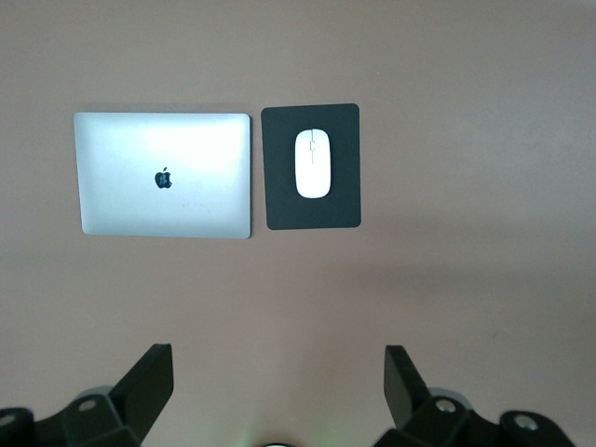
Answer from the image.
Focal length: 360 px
The length of the mouse at pixel <313, 149> is about 11 centimetres.
The width of the mouse at pixel <313, 149> is 6 centimetres.
